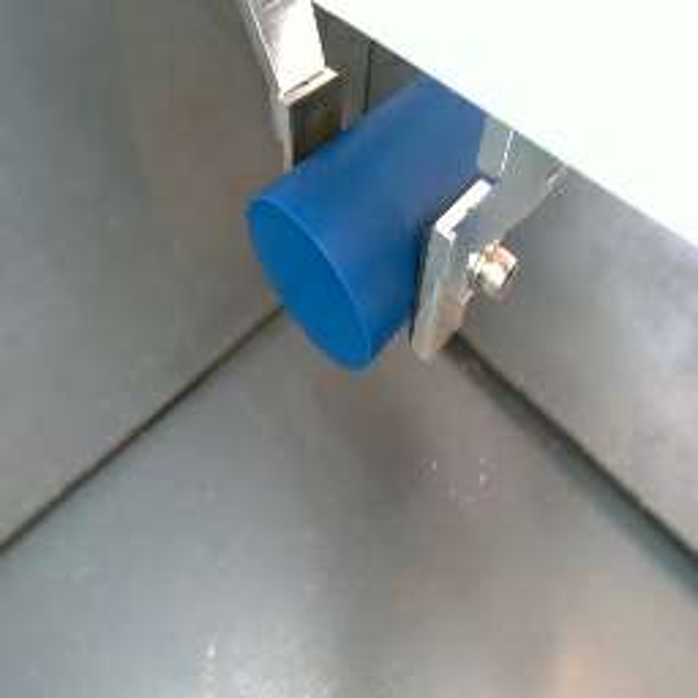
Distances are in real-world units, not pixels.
The straight-line distance between the point at 448,625 and the point at 584,44 is 7 inches.
The distance from the point at 61,527 to the point at 503,549 is 8 inches.
The estimated depth of the point at 61,527 from the camera is 8 inches.
The camera is separated from the point at 590,263 by 8 inches.
The Euclidean distance from the point at 404,440 to the point at 39,413 measures 7 inches.
